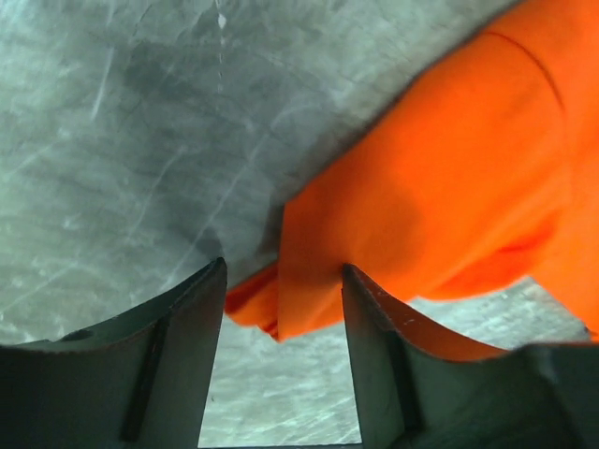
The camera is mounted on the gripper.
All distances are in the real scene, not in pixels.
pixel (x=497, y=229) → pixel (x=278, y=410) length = 22.2 cm
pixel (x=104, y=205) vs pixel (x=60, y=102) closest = Pixel (x=60, y=102)
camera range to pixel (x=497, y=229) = 15.1 cm
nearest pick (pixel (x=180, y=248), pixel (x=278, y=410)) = Pixel (x=180, y=248)
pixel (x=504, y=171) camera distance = 13.2 cm
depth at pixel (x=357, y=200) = 13.0 cm
